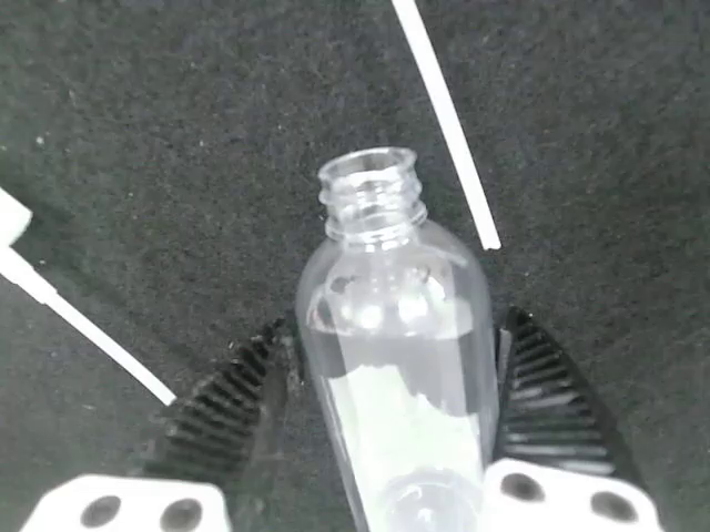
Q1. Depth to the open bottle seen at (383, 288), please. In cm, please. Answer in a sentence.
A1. By my estimate, the open bottle seen at (383, 288) is 10.6 cm from the camera.

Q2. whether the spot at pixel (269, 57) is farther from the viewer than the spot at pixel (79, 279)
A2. nope

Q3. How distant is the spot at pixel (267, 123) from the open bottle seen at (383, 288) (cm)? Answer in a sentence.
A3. Taking depth into account, the open bottle seen at (383, 288) and the spot at pixel (267, 123) are 4.6 cm apart.

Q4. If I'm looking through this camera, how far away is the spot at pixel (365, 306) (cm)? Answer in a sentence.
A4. The spot at pixel (365, 306) sits 10.7 cm from the camera.

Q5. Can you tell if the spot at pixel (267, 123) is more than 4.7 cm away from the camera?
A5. yep

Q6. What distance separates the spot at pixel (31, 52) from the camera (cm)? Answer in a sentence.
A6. The distance between the lens and the spot at pixel (31, 52) is 10.8 cm.

